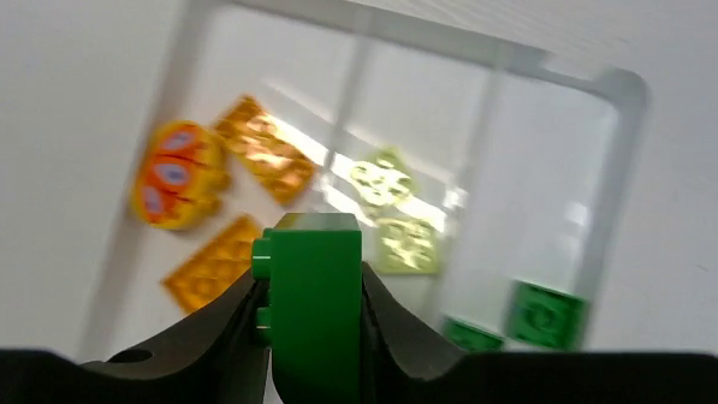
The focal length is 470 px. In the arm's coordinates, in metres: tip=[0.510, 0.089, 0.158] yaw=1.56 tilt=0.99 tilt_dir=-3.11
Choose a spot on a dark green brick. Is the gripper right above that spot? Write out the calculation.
Dark green brick: at (314, 331)
Spot straight below the gripper: (313, 271)
Offset right in the image ≈ 0.005 m
Offset up in the image ≈ -0.012 m
Image right, in the arm's axes = (cos(yaw), sin(yaw)) = (cos(1.56), sin(1.56)) = (0.011, 1.000)
Image up, in the arm's axes = (-sin(yaw), cos(yaw)) = (-1.000, 0.011)
Move = offset right * image right + offset up * image up = 0.005 * (0.011, 1.000) + (-0.012) * (-1.000, 0.011) = (0.012, 0.005) m
Goal = tip + move = (0.510, 0.089) + (0.012, 0.005) = (0.522, 0.094) m
Length of the move = sqrt(0.012^2 + 0.005^2) = 0.013 m
Lined up (within 0.02 m)? 0.013 < 0.02, so yes
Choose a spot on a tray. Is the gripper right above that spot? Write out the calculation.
Tray: at (345, 15)
Spot straight below the gripper: (313, 271)
Offset right in the image ≈ 0.005 m
Offset up in the image ≈ 0.148 m
Image right, in the arm's axes = (cos(yaw), sin(yaw)) = (cos(1.56), sin(1.56)) = (0.011, 1.000)
Image up, in the arm's axes = (-sin(yaw), cos(yaw)) = (-1.000, 0.011)
Move = offset right * image right + offset up * image up = 0.005 * (0.011, 1.000) + 0.148 * (-1.000, 0.011) = (-0.148, 0.007) m
Goal = tip + move = (0.510, 0.089) + (-0.148, 0.007) = (0.362, 0.096) m
Length of the move = sqrt((-0.148)^2 + 0.007^2) = 0.148 m
Lined up (within 0.02 m)? 0.148 >= 0.02, so no
